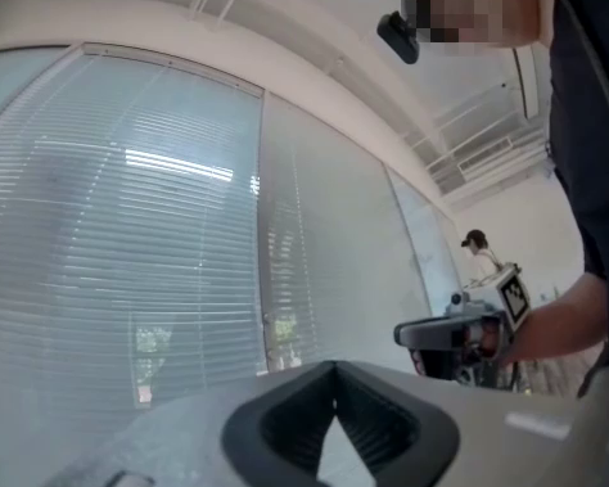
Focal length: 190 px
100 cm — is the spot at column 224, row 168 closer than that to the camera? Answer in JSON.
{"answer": true}
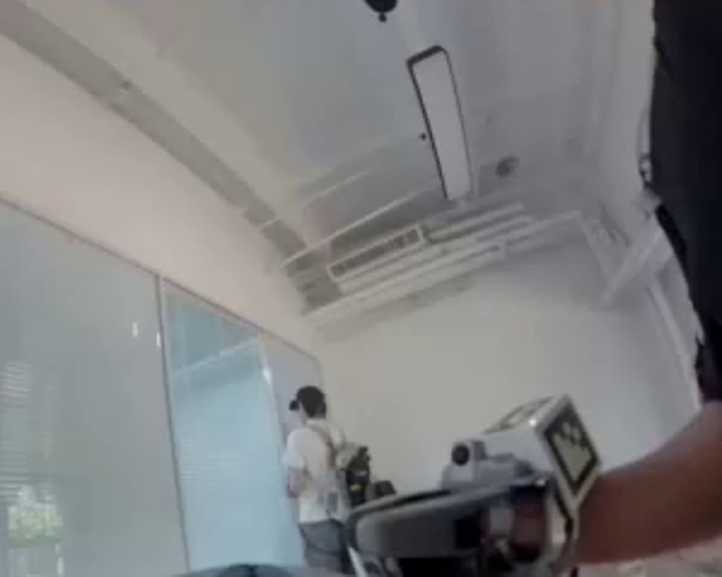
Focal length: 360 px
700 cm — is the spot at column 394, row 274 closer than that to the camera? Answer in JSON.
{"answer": true}
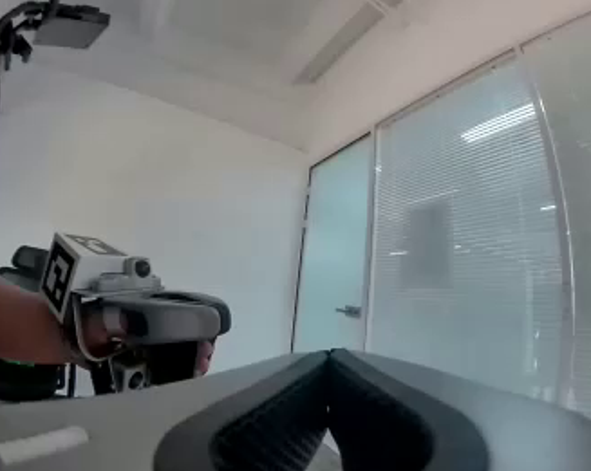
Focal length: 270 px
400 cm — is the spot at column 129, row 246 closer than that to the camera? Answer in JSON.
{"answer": true}
